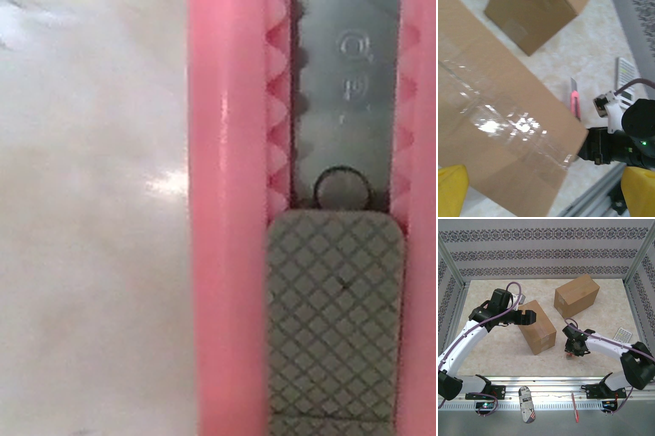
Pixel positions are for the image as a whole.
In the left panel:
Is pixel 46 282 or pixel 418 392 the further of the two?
pixel 46 282

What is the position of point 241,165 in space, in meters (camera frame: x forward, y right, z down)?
(0.067, 0.002, -0.005)

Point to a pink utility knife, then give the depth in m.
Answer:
(331,309), 0.067 m

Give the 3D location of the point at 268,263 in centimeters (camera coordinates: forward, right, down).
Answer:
(6.8, 0.5, 0.5)

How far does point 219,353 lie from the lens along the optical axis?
7.1cm

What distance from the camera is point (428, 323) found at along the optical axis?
66mm

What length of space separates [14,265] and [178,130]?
0.124 ft

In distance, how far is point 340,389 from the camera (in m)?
0.068

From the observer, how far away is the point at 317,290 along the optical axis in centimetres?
6.7

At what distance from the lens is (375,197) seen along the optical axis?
0.239 feet

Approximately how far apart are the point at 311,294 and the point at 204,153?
0.69 inches

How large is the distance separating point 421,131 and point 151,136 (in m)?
0.052

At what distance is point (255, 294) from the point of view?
0.227 feet

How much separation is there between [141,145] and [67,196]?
16 millimetres

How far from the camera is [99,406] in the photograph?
11.8 cm

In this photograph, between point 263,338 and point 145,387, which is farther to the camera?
point 145,387

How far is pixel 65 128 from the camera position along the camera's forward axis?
0.110 m
